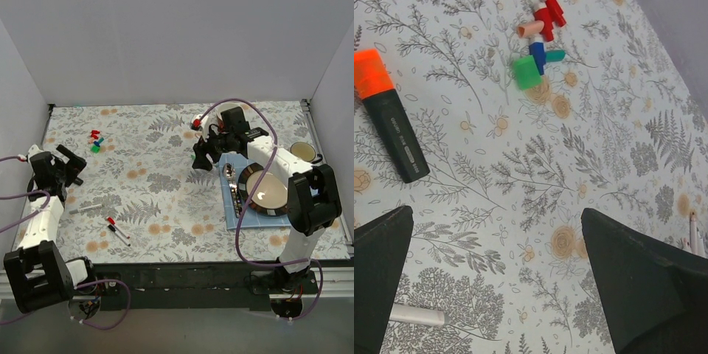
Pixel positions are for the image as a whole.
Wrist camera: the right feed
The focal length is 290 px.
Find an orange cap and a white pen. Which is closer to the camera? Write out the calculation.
Orange cap: at (369, 72), depth ≈ 21.4 cm
White pen: at (417, 316), depth ≈ 23.7 cm
Compare the depths: 21.4 < 23.7
Closer to the camera: orange cap
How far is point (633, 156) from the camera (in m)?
0.415
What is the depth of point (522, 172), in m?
0.310
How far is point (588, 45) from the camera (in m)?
0.365
